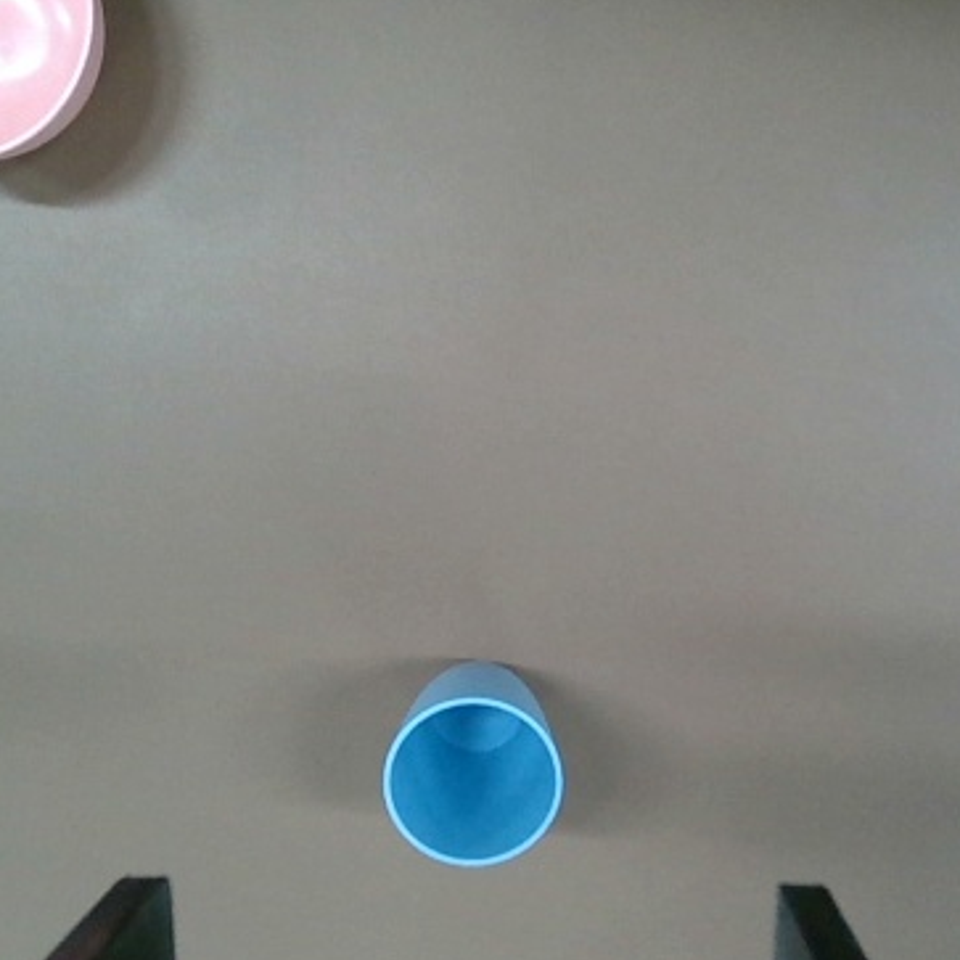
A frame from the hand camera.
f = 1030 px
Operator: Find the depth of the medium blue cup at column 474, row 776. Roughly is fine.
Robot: 52 centimetres.
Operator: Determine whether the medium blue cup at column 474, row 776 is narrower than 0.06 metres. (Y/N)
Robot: N.
